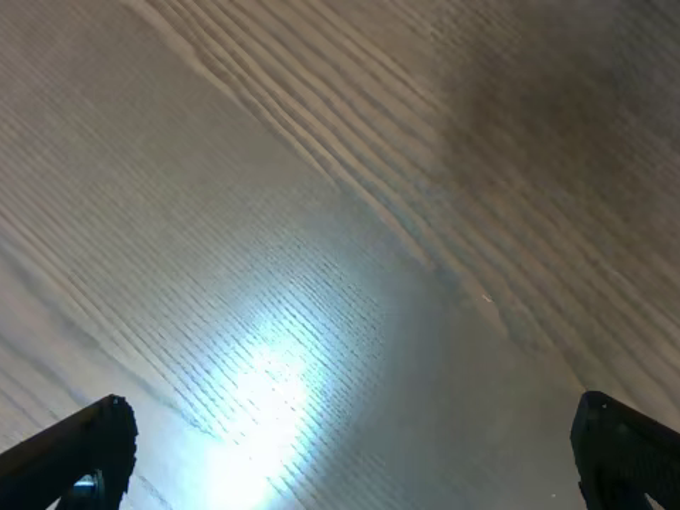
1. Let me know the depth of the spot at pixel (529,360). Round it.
approx. 11 inches
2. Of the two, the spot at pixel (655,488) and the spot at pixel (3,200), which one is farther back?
the spot at pixel (3,200)
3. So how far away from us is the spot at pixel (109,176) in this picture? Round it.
approx. 12 inches
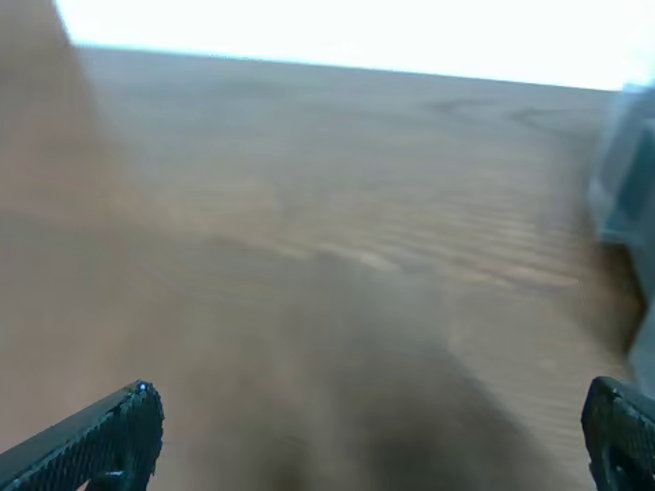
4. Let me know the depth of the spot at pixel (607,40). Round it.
approx. 19 inches
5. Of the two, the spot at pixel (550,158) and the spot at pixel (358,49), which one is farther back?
the spot at pixel (358,49)
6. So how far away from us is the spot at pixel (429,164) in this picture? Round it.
approx. 15 inches
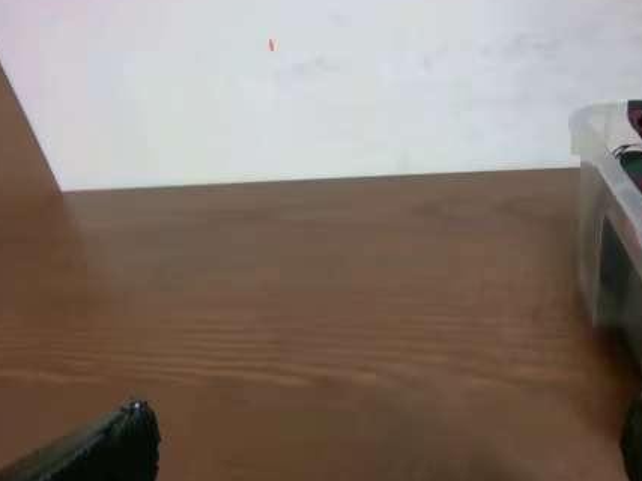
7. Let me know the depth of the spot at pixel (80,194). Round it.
approx. 28 inches
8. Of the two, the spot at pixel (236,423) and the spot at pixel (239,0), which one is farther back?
the spot at pixel (239,0)
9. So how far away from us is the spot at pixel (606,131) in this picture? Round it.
approx. 12 inches
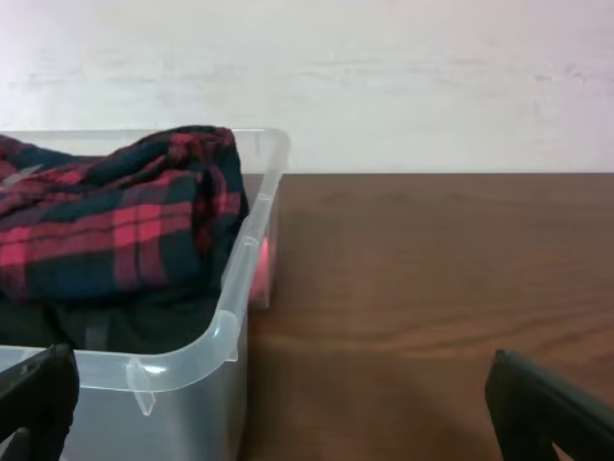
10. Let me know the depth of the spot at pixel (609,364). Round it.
approx. 12 inches
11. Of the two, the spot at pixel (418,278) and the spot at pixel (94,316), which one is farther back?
the spot at pixel (418,278)
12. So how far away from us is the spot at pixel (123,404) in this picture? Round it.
approx. 6 inches
